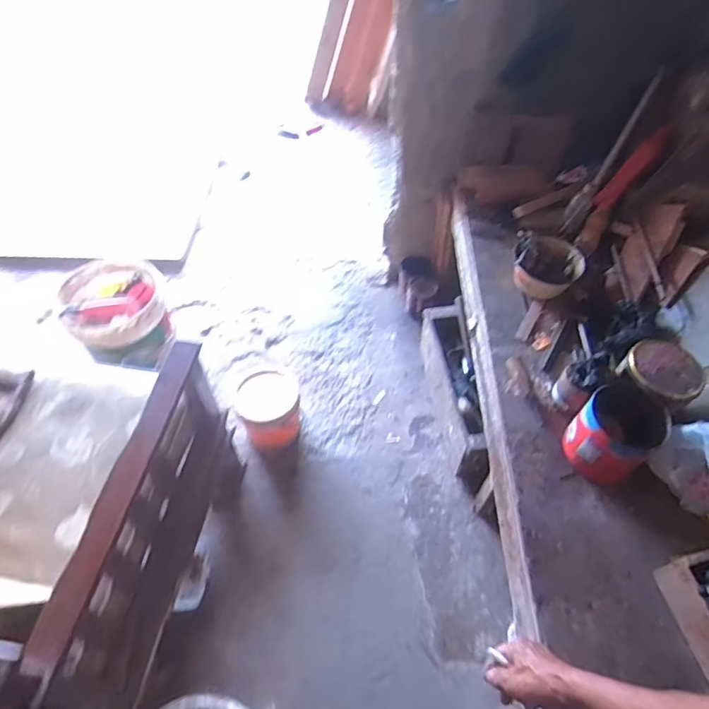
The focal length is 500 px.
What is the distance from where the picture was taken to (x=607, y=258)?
1.349 metres

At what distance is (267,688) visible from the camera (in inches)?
48.12

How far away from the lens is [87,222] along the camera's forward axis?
2448mm

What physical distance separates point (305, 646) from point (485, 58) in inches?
63.62

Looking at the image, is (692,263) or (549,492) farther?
(692,263)

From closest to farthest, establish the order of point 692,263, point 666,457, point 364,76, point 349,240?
point 666,457
point 692,263
point 349,240
point 364,76

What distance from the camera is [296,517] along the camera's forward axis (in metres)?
1.476

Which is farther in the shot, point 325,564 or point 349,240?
point 349,240

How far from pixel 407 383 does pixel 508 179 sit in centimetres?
72.0

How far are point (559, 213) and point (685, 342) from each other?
47.2 centimetres

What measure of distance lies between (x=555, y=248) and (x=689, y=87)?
1.520 ft

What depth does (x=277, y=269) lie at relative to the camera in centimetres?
205.4

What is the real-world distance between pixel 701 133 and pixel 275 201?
65.78 inches

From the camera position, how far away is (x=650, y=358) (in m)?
1.051

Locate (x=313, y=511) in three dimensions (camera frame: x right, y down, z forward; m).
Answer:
(-0.122, 0.464, 1.479)

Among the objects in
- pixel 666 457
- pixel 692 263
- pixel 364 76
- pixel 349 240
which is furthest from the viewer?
pixel 364 76

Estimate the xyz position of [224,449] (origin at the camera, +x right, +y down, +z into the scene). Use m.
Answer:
(-0.355, 0.259, 1.364)

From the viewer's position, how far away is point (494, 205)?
4.910 ft

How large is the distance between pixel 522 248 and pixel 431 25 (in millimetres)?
632

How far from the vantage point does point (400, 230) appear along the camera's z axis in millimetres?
1843

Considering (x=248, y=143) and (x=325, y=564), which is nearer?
(x=325, y=564)

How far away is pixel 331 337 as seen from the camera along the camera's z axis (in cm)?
184.3

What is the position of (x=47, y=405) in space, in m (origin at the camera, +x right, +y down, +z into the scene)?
(-0.714, 0.119, 1.166)
